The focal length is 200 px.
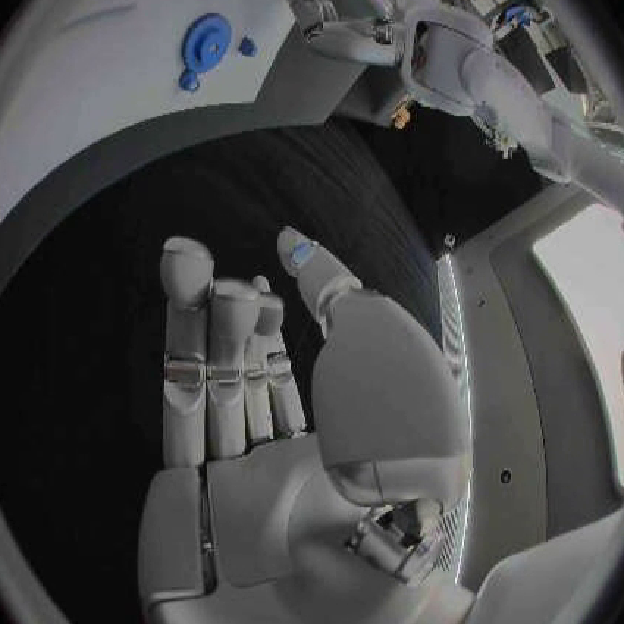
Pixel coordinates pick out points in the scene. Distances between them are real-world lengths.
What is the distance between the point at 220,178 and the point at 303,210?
17.52 inches

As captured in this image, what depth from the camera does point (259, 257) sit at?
0.78 meters

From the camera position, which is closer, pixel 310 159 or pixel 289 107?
pixel 289 107

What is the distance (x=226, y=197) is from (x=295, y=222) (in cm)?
35.3

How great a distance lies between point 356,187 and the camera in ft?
4.86

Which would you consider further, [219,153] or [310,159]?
[310,159]

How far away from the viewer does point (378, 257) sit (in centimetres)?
140.5

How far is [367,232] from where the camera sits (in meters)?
1.40

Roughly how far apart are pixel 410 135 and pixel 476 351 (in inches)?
82.67

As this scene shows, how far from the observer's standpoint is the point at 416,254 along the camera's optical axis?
79.46 inches

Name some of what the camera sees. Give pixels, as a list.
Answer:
- round blue disc (206, 38)

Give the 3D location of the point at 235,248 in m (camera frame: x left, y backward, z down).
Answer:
(0.299, -0.734, -0.201)

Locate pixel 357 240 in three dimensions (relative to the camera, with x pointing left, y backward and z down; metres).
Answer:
(-0.304, -1.277, -0.385)

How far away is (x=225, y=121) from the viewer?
26.3 centimetres

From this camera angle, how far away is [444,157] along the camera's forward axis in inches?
75.19

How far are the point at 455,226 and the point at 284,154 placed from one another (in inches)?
101.54

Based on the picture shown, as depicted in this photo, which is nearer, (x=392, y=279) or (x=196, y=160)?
(x=196, y=160)

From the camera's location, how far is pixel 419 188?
7.309 feet
